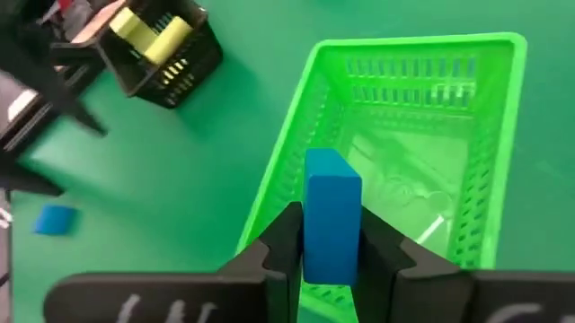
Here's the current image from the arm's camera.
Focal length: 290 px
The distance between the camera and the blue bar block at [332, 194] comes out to 3.0 inches.
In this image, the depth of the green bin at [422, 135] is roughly 7.6 inches.
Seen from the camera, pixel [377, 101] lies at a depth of 7.9 inches.
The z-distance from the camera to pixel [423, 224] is 6.8 inches.
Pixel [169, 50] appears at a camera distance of 12.6 inches.
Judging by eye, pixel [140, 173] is 12.1 inches from the camera.
